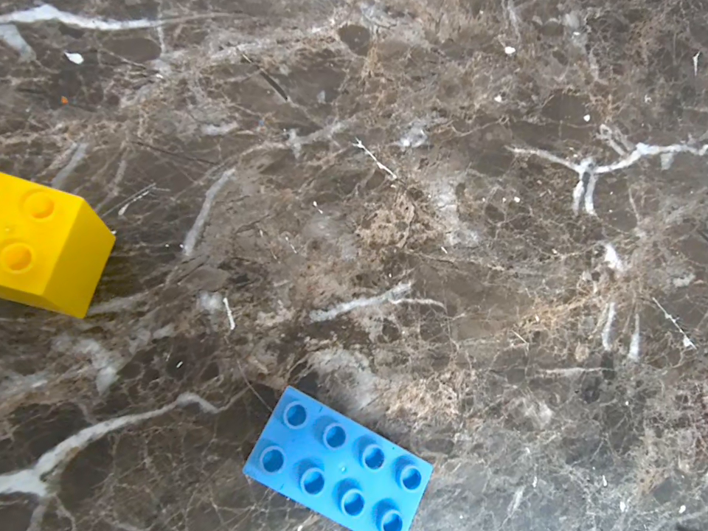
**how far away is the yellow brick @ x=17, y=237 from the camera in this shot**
About 0.150 m

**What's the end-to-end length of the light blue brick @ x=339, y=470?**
About 0.063 m

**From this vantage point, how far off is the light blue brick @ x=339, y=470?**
About 0.180 m

